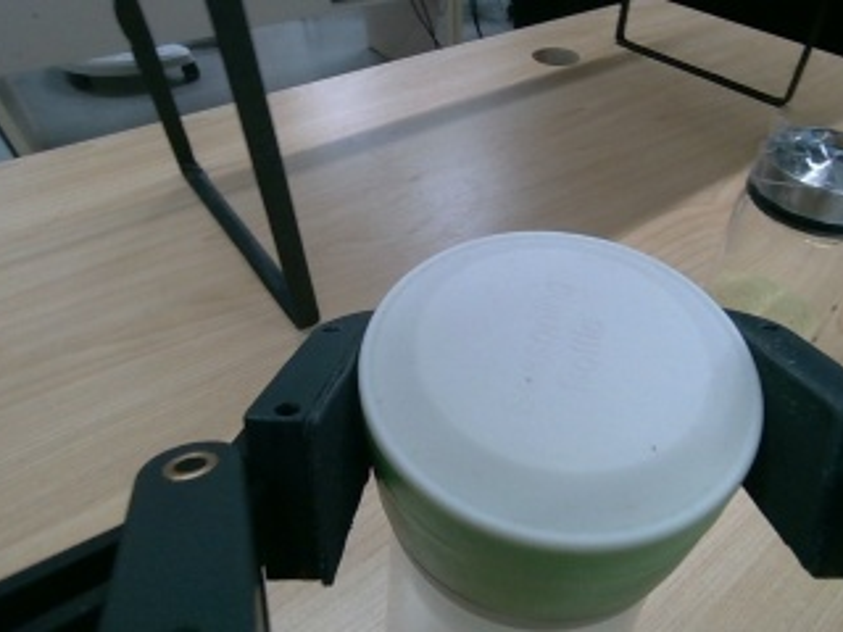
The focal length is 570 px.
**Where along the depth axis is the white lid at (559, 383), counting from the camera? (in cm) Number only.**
7.9

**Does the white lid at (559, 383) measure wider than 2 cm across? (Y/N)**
Y.

